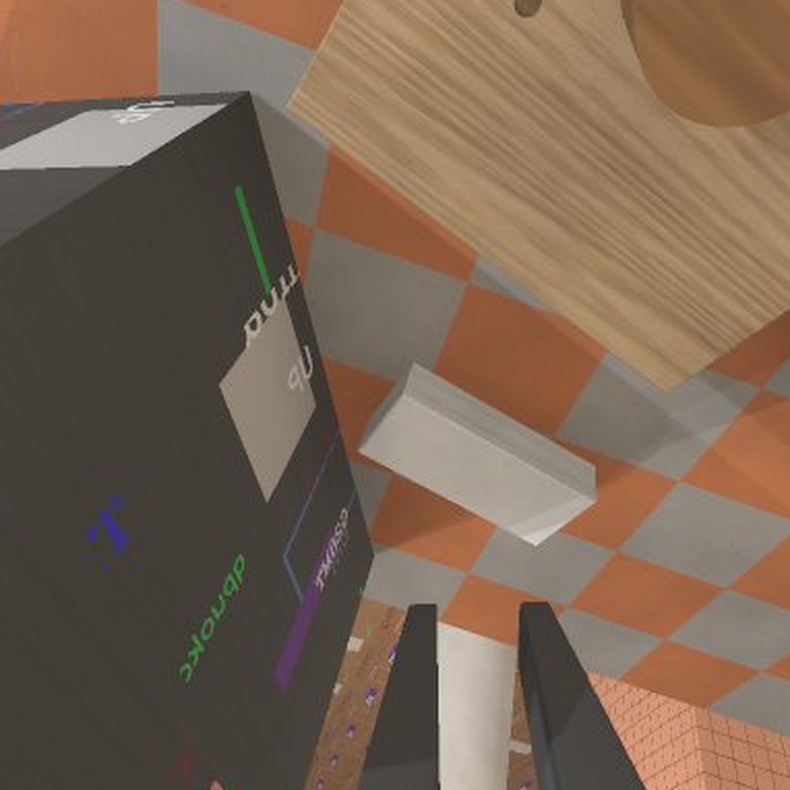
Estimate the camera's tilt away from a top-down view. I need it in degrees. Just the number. 44
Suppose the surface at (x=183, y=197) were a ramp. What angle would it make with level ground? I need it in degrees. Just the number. 90
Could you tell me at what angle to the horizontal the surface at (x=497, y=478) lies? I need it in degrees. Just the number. 0
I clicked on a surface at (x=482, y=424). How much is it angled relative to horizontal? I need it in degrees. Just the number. 89
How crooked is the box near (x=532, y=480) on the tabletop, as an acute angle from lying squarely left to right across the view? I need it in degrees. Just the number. 28
